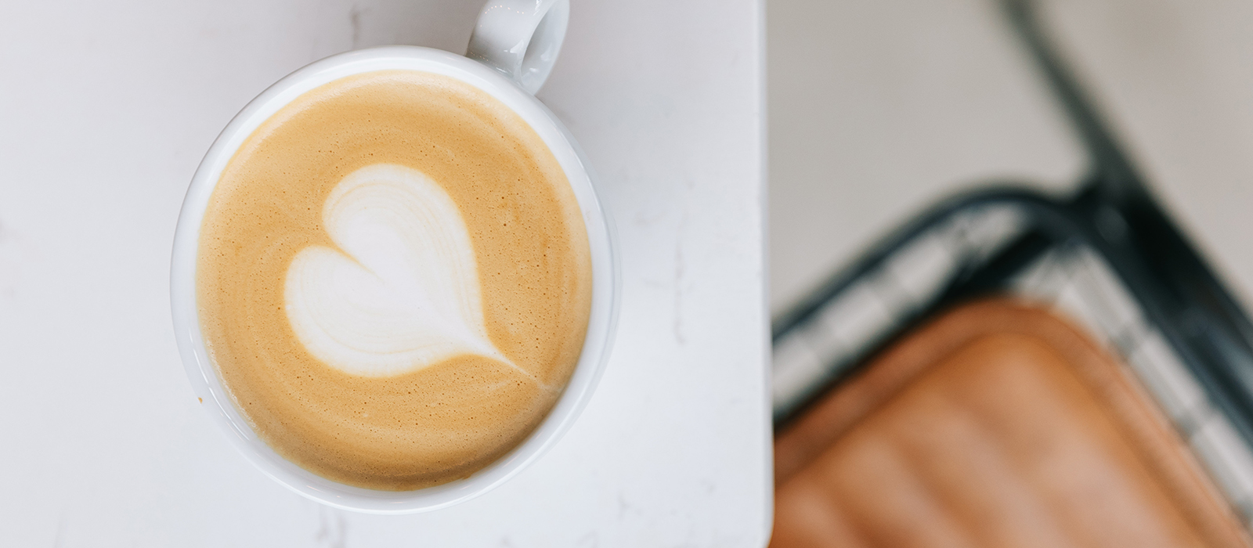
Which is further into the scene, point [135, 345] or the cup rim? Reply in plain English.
Looks like point [135, 345].
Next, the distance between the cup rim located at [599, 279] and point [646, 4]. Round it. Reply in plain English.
Around 3 inches.
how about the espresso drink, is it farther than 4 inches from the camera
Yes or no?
Yes.
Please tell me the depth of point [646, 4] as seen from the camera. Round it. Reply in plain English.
10 inches from the camera.
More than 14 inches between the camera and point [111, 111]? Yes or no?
No.
